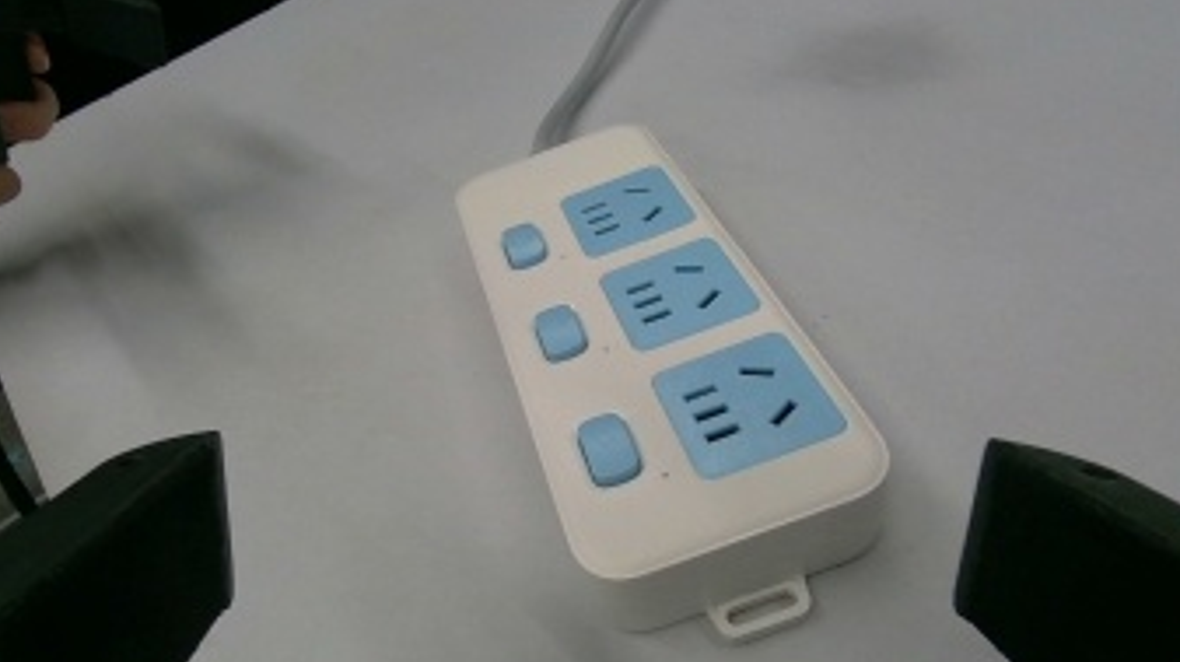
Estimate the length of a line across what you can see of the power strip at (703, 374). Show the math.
Actual span ≈ 7.0 cm
Opposite edges: (535, 436), (808, 336)
Span in the image = √((808 - 535)² + (436 - 336)²) = 291 px
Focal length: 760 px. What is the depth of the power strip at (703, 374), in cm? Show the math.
Distance from the camera = focal length · actual span / span in the image = 760 · 7.0 / 291 = 18.3 cm
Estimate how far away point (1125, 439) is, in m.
0.174
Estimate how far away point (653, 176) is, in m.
0.239
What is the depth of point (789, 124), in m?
0.286
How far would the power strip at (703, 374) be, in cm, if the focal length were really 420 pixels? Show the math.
Distance from the camera = focal length · actual span / span in the image = 420 · 7.0 / 291 = 10.1 cm
